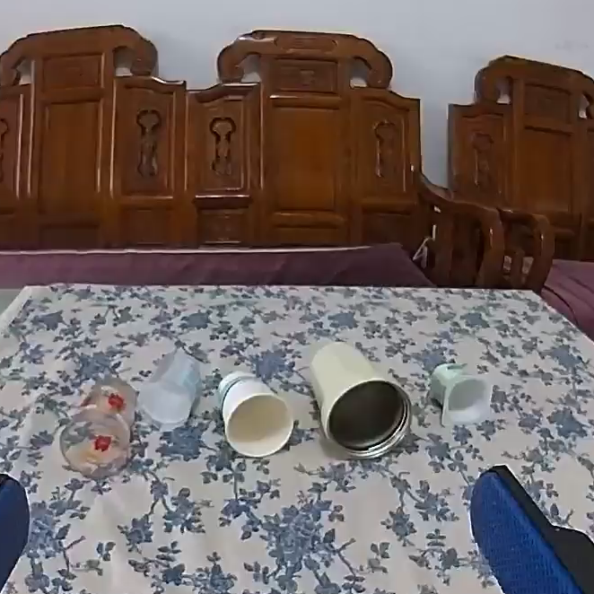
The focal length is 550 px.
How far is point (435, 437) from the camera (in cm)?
58.9
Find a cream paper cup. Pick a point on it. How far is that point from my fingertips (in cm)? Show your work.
Where the fingertips would meet: pixel (250, 463), depth ≈ 13.1 cm
Cream paper cup: pixel (255, 415), depth ≈ 54.9 cm
Ahead = object depth - fingertip depth = 54.9 - 13.1 = 41.8 cm
Right of the fingertips ≈ 0.4 cm
Down from the fingertips ≈ 6.2 cm
Distance = √(ahead² + right² + down²) = √(41.8² + 0.4² + 6.2²) = 42.3 cm
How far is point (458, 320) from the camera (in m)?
0.88
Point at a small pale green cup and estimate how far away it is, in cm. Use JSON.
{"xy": [459, 395], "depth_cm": 60.6}
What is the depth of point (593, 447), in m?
0.55
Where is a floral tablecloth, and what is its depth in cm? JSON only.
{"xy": [253, 572], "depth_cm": 41.4}
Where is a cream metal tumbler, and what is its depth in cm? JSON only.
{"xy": [358, 402], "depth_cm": 54.8}
